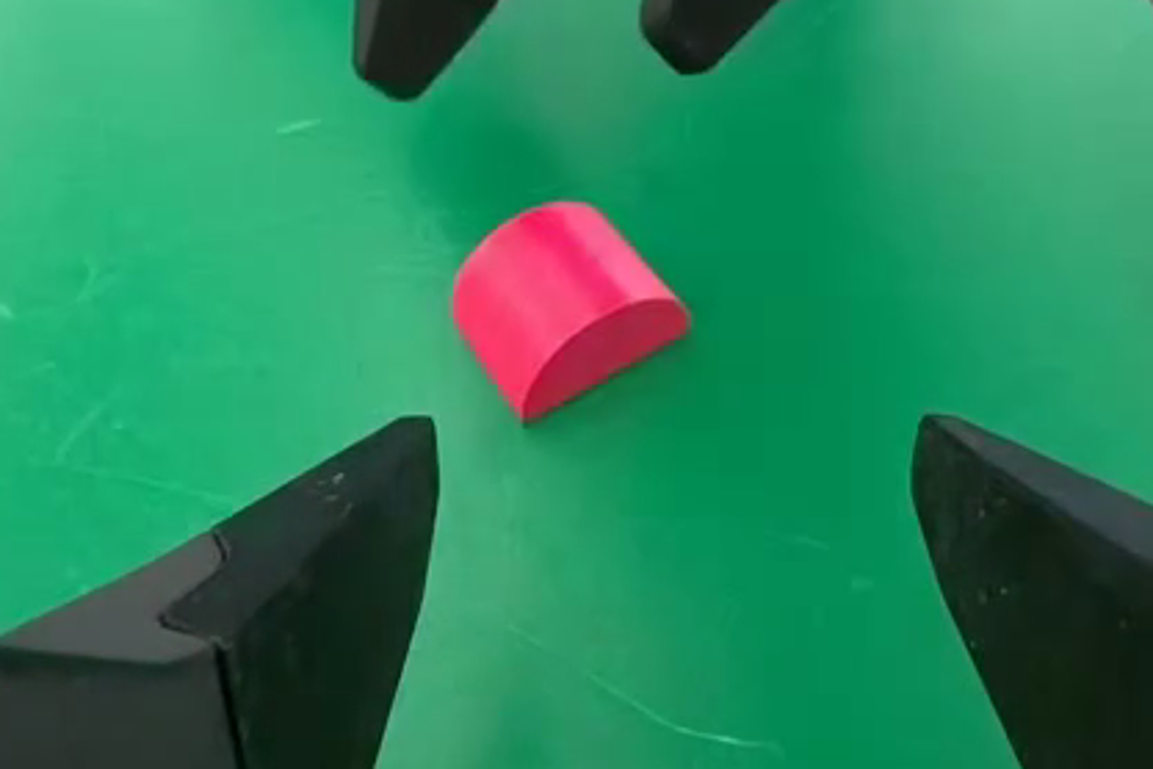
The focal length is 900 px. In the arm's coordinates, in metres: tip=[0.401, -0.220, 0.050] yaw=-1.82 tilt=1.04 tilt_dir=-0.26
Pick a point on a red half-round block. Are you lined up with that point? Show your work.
Red half-round block: pixel (565, 308)
Going straight down, the gripper lands at: (654, 617)
Offset right in the image: about -0.016 m
Offset up in the image: about 0.046 m
Image right, in the arm's axes = (cos(yaw), sin(yaw)) = (cos(-1.82), sin(-1.82)) = (-0.247, -0.969)
Image up, in the arm's axes = (-sin(yaw), cos(yaw)) = (0.969, -0.247)
Move = offset right * image right + offset up * image up = -0.016 * (-0.247, -0.969) + 0.046 * (0.969, -0.247) = (0.049, 0.004) m
Target = tip + move = (0.401, -0.220) + (0.049, 0.004) = (0.450, -0.216) m
Length of the move = sqrt(0.049^2 + 0.004^2) = 0.049 m
Lined up (within 0.02 m)? 0.049 >= 0.02, so no
